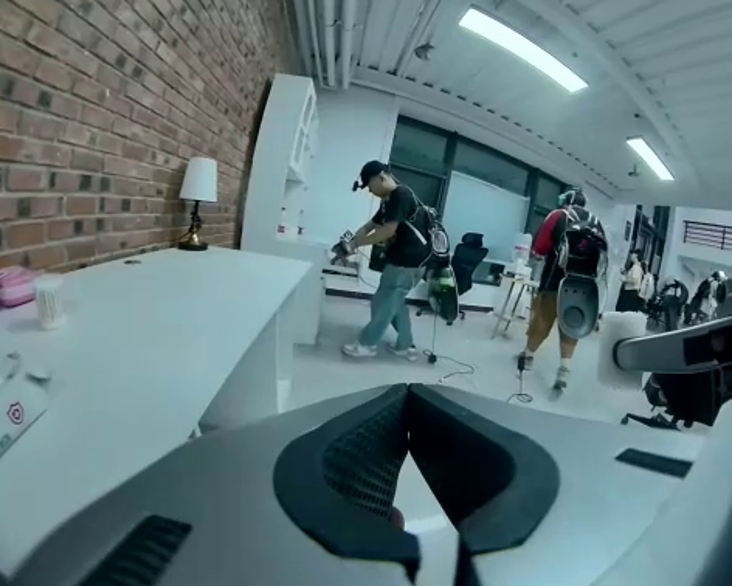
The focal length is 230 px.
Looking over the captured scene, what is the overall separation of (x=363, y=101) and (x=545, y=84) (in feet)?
7.26

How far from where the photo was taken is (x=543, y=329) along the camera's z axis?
1725 millimetres

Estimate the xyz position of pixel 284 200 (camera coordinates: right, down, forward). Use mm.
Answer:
(-787, -851, 2106)

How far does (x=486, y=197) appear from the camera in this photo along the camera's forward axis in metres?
3.27

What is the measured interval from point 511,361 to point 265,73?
10.263 ft

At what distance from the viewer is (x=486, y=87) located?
6.633ft

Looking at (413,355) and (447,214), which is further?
(447,214)

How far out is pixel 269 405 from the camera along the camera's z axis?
0.93 meters

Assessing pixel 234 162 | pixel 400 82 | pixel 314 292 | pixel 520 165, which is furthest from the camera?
pixel 520 165

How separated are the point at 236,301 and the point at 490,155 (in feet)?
13.42

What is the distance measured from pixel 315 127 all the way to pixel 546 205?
4.00 meters

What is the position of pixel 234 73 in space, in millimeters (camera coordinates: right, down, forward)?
(-781, -1163, 918)

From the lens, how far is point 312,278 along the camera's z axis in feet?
5.75

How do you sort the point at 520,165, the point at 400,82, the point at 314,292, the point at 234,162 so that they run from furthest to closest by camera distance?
the point at 520,165 > the point at 400,82 > the point at 314,292 > the point at 234,162

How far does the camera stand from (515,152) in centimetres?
295.9

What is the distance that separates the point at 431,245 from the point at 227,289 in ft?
4.27

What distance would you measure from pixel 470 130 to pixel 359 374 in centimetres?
354.1

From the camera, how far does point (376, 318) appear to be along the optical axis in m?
1.74

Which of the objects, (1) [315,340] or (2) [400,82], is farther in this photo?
(2) [400,82]

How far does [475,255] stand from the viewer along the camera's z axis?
2.85m

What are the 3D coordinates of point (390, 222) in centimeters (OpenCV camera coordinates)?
(15.0, -45.9, 147.7)

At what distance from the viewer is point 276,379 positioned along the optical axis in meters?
0.94

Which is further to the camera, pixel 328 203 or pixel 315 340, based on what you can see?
pixel 328 203
